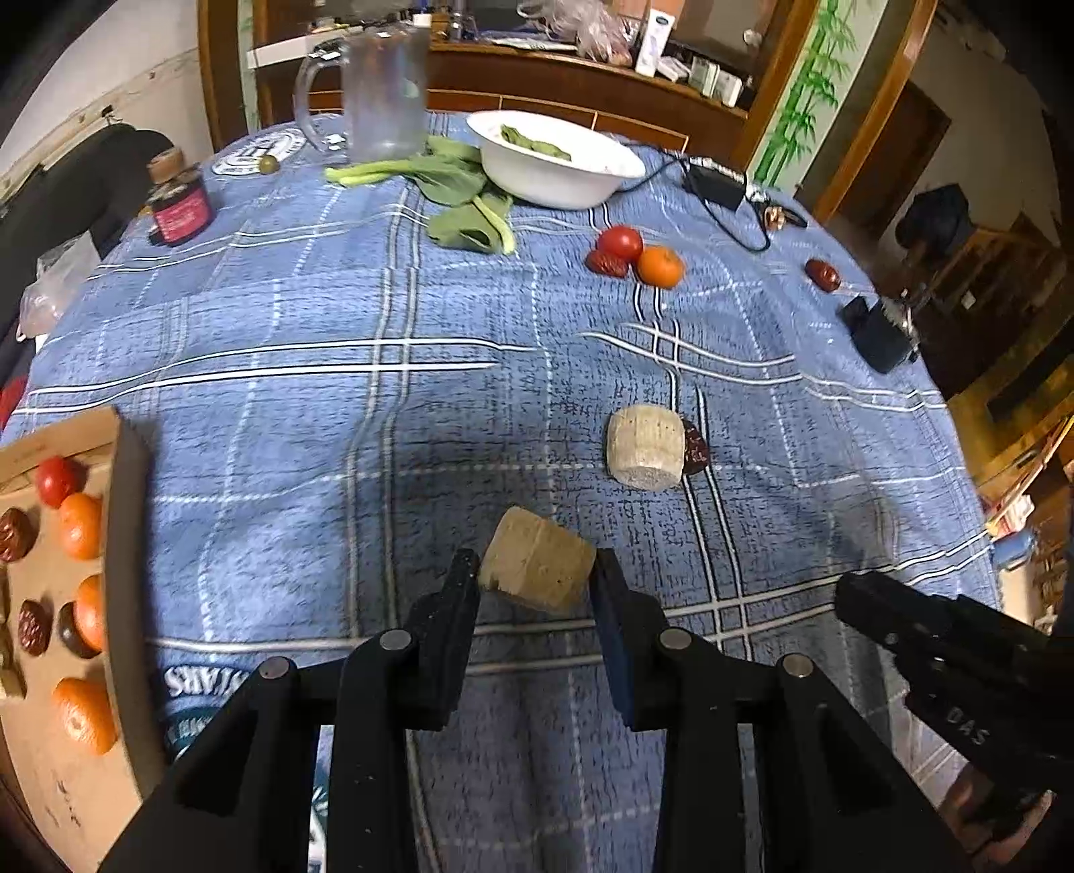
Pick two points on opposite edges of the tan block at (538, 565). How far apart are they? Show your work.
True span ≈ 2.4 cm
Opposite edges: (523, 606), (556, 521)
Span in the image = sqrt((556 - 523)^2 + (606 - 521)^2) = 91 px
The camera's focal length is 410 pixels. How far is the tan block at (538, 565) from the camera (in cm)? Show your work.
Distance from the camera = focal length * true span / span in the image = 410 * 2.4 / 91 = 10.8 cm
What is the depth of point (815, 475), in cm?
20.6
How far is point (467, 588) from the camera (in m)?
0.099
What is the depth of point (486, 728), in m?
0.127
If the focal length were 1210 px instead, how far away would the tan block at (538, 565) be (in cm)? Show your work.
Distance from the camera = focal length * true span / span in the image = 1210 * 2.4 / 91 = 31.9 cm
